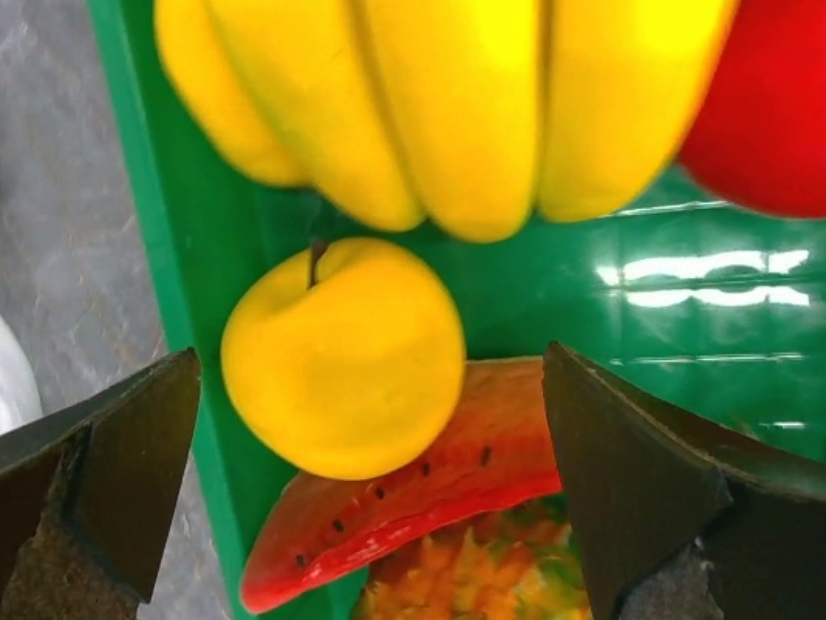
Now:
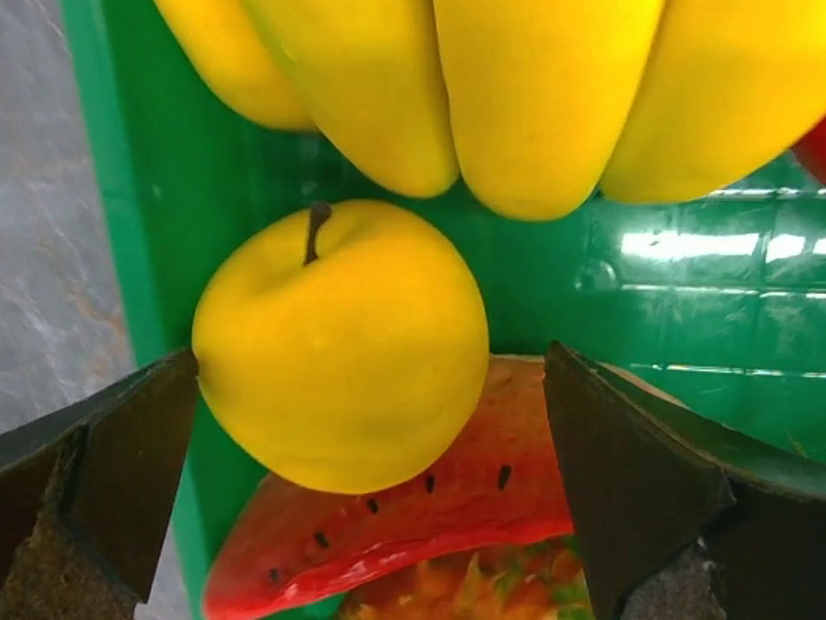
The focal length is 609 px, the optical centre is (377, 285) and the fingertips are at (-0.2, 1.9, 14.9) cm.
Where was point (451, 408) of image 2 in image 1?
[436, 401]
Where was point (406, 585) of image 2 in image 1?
[413, 562]
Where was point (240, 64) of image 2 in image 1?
[249, 138]
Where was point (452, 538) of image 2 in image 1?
[446, 510]
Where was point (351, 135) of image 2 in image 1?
[337, 187]
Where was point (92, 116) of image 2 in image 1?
[136, 183]
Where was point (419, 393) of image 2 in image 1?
[409, 390]
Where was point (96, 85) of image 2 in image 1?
[143, 163]
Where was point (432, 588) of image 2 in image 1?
[436, 562]
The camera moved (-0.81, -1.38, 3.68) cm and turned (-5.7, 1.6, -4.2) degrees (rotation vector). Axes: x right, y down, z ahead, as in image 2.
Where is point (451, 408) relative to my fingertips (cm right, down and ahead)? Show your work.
Match in image 1: (436, 401)
Lens distortion: small
Without the rotation = (436, 401) rotated by (5.7, -1.6, 4.2) degrees = (412, 342)
Shift in y = 342 − 408 = -66 px
Pixels from centre = 342 − 285 = 57 px
Depth = (focal length × move down − pixels from centre × move ahead) ÷ shift = (609 × (-1.38) − 57 × 3.68) ÷ (-66) = (-840.42 − 209.76) ÷ (-66) = -1050.18 ÷ (-66) = 15.9 cm
Right of the camera = (x − centre x) × depth ÷ focal length = (451 − 377) × 15.9 ÷ 609 = 1.9 cm
Down from the camera = (y − centre y) × depth ÷ focal length = (408 − 285) × 15.9 ÷ 609 = 3.2 cm
Offset = (right, down, depth) − fingertips = (1.9, 3.2, 15.9) − (-0.2, 1.9, 14.9) = (2.1, 1.3, 1.0) cm
Between the fingers? maybe
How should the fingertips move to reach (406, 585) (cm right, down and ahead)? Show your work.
Match in image 1: (413, 562)
Lens distortion: small
Without the rotation = (413, 562) rotated by (5.7, -1.6, 4.2) degrees = (377, 493)
Shift in y = 493 − 585 = -92 px
Pixels from centre = 493 − 285 = 208 px
Depth = (focal length × move down − pixels from centre × move ahead) ÷ shift = (609 × (-1.38) − 208 × 3.68) ÷ (-92) = (-840.42 − 765.44) ÷ (-92) = -1605.86 ÷ (-92) = 17.5 cm
Right of the camera = (x − centre x) × depth ÷ focal length = (406 − 377) × 17.5 ÷ 609 = 0.8 cm
Down from the camera = (y − centre y) × depth ÷ focal length = (585 − 285) × 17.5 ÷ 609 = 8.6 cm
Offset = (right, down, depth) − fingertips = (0.8, 8.6, 17.5) − (-0.2, 1.9, 14.9) = (1.0, 6.7, 2.6) cm
Between the fingers? no
